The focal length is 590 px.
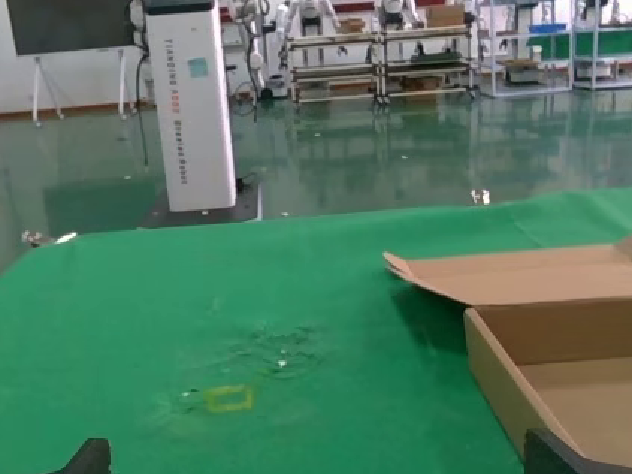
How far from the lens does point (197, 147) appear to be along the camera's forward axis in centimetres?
279.1

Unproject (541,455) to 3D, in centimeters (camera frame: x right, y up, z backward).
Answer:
(6.1, -5.9, -16.8)

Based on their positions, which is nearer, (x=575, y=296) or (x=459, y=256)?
(x=575, y=296)

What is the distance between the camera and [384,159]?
403.4 cm

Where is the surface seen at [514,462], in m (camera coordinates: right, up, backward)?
(0.138, -0.157, -0.429)

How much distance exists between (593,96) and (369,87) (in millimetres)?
2074

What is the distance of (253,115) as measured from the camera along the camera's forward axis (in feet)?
18.112

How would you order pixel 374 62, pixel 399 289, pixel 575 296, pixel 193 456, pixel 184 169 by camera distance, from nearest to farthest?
pixel 193 456 < pixel 575 296 < pixel 399 289 < pixel 184 169 < pixel 374 62

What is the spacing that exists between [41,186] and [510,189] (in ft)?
10.463

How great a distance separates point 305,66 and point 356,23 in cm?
71.9

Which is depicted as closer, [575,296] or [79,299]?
[575,296]

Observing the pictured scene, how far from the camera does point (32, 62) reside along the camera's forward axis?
6.422 m

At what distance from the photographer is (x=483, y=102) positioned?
18.062 feet

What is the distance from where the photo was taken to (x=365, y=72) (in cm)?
581.1

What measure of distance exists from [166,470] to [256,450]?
0.067 meters

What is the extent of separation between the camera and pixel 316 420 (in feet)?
1.571

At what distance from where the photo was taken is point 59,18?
19.742ft

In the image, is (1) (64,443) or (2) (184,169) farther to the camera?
(2) (184,169)

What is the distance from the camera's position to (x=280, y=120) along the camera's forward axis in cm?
530.4

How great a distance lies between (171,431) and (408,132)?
174.73 inches

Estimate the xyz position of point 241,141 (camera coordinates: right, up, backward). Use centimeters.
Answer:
(-61.4, 78.5, -474.3)

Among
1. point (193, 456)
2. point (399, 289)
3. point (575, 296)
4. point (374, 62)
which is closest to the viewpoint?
point (193, 456)

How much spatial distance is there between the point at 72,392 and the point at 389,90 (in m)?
5.705
